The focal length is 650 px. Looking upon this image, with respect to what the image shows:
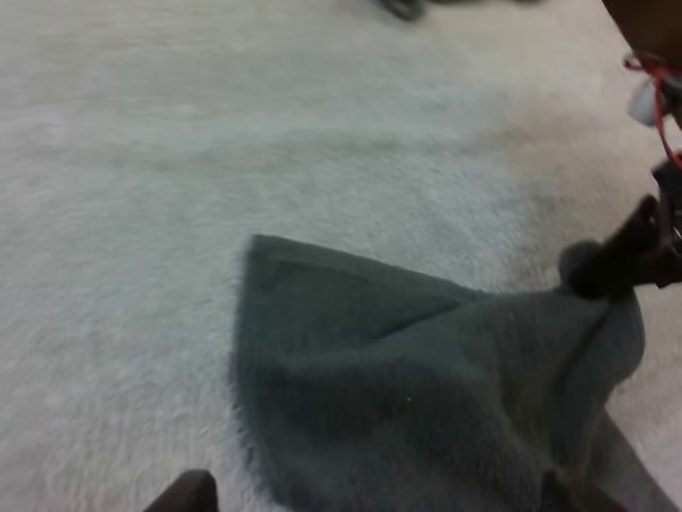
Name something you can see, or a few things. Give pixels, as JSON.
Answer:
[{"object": "towel", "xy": [404, 394]}]

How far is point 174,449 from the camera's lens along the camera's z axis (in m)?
0.30

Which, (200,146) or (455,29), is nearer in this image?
(200,146)

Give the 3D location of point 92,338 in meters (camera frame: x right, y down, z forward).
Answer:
(-0.123, 0.033, 0.307)

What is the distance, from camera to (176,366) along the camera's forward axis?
1.043 ft

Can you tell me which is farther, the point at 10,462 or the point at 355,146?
the point at 355,146

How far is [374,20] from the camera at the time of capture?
0.48 meters

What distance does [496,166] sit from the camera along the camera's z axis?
0.47 m

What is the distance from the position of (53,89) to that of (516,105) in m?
0.33

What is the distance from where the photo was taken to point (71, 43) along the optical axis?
1.208 feet

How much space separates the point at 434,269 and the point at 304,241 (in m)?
0.09

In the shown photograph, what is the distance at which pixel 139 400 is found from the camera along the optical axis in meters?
0.30

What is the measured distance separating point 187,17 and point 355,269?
192 millimetres

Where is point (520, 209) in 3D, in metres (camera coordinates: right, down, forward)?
(0.118, -0.041, 0.465)

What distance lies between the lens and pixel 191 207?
35.7 cm

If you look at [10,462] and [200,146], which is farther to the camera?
[200,146]

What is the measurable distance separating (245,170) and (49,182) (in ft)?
0.34

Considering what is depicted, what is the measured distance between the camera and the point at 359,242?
395 millimetres
